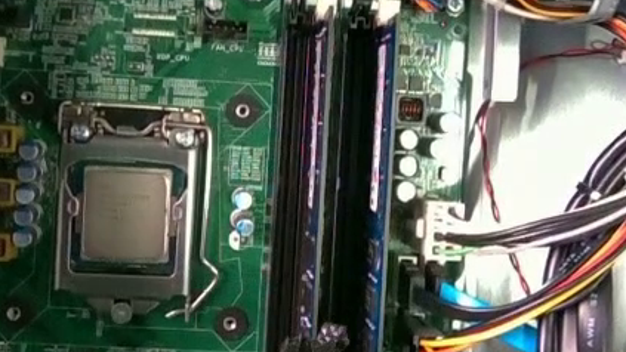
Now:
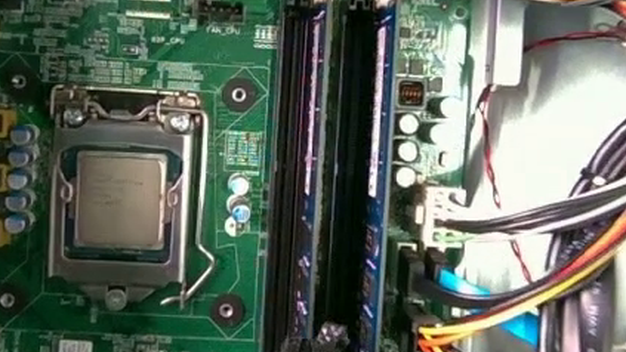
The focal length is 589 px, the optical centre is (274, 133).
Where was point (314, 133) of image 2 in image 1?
[317, 148]
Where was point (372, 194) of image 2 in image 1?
[373, 208]
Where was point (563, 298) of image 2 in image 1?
[561, 310]
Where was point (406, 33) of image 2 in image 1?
[405, 50]
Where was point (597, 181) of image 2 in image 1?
[593, 195]
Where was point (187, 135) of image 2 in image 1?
[191, 150]
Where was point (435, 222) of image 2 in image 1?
[435, 236]
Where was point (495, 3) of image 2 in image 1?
[492, 21]
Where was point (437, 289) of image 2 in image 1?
[437, 301]
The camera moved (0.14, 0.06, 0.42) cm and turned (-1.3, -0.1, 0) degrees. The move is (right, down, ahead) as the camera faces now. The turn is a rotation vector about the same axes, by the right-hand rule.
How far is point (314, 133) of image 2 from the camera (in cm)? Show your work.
Same point in image 1: (317, 148)
Lens distortion: small
Without the rotation = (317, 148) rotated by (1.3, 0.1, 0) degrees = (318, 135)
Parallax in x = 318 - 314 = 4 px, too small to triangulate
Depth by eye ≈ 19.0 cm
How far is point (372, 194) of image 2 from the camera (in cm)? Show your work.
Same point in image 1: (373, 208)
Lens distortion: small
Without the rotation = (373, 208) rotated by (1.3, 0.1, 0) degrees = (374, 194)
Parallax in x = 374 - 372 = 2 px, too small to triangulate
Depth by eye ≈ 18.7 cm
